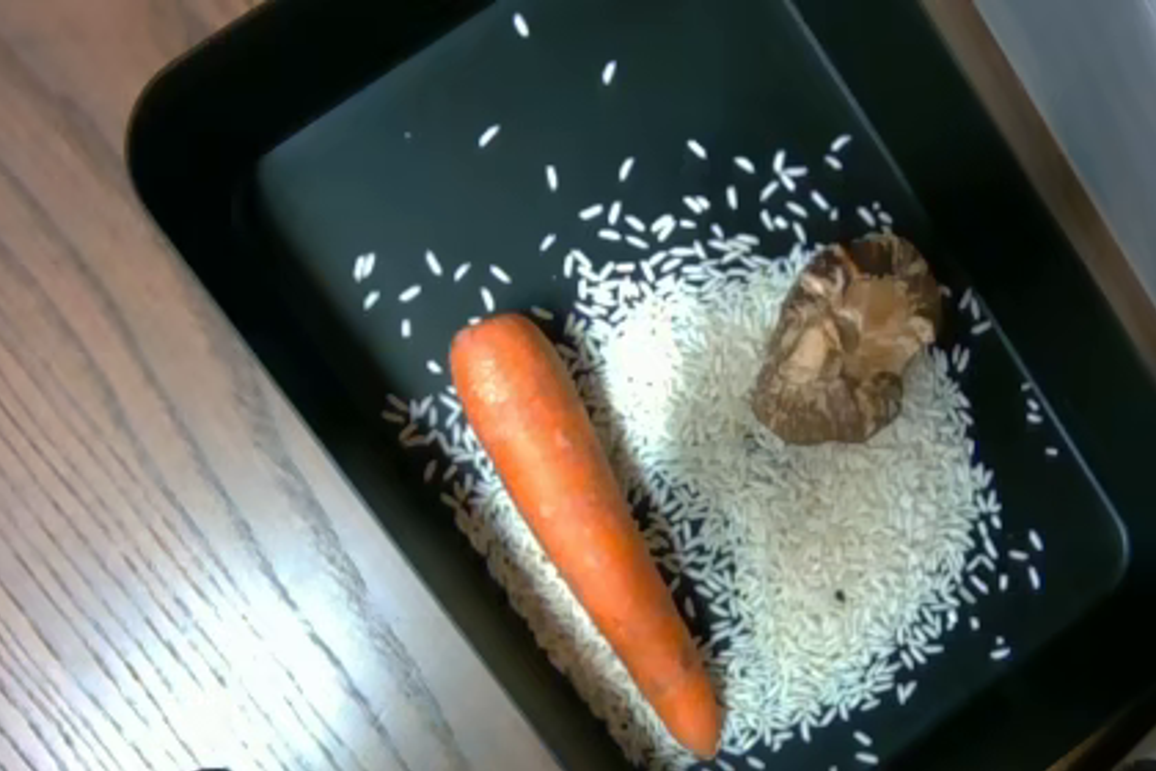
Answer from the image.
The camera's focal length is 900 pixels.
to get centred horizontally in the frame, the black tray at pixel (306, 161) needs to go right.
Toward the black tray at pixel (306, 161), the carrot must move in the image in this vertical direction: up.
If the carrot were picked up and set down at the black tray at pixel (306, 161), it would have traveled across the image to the left.
